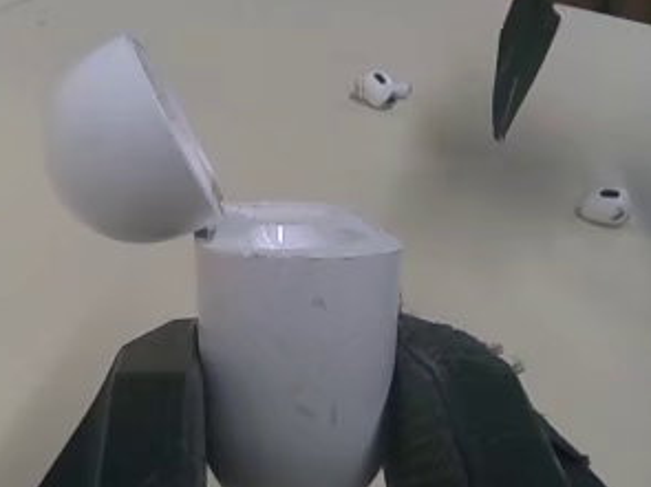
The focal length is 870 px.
how about the spot at pixel (607, 309), is it farther than 20 in from the camera No.
how about the white earbud case seen at (294, 340), is it farther than 2 in from the camera Yes.
how about the spot at pixel (455, 188), is it farther than 6 in from the camera Yes.
how about the spot at pixel (104, 399), is it farther than 5.3 in from the camera No.
